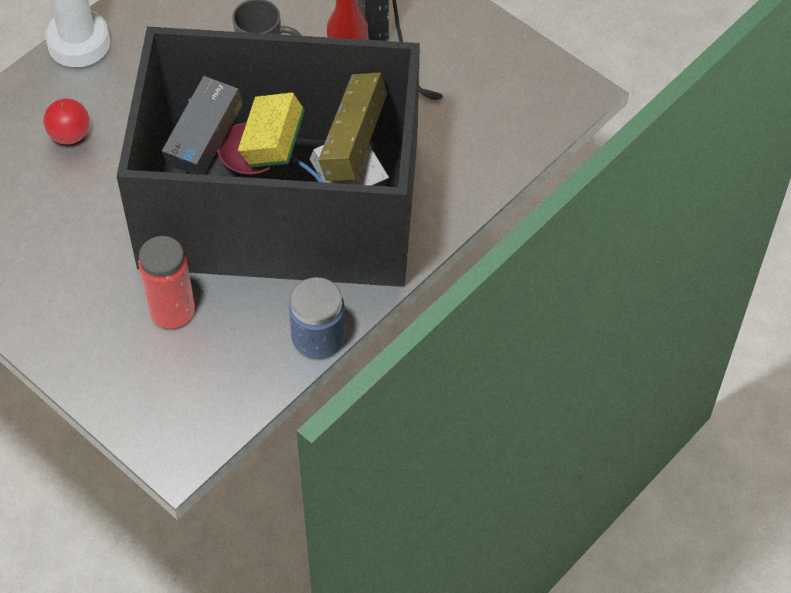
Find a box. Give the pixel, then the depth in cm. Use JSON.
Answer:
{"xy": [353, 127], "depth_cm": 229.6}

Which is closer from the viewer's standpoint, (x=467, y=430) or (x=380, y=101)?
(x=467, y=430)

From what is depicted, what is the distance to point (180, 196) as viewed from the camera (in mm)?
2255

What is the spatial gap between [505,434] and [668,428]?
0.80 m

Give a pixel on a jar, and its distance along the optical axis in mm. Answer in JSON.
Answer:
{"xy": [166, 282], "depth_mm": 2256}

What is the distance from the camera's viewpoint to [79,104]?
2.51 m

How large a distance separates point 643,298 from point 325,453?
708mm

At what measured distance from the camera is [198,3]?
2684 mm

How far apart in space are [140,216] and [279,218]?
0.19 metres

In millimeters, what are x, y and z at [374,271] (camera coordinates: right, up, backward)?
(-30, 35, -2371)

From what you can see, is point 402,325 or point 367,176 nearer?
point 367,176

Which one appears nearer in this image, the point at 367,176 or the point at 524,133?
the point at 367,176

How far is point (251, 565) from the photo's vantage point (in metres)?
2.92

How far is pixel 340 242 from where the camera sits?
7.600 ft

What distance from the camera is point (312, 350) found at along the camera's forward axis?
2312mm

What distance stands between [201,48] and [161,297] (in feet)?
1.19

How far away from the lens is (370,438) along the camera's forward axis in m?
1.75

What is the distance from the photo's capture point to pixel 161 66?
7.940 feet

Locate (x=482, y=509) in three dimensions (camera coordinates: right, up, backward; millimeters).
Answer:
(115, -280, -2245)
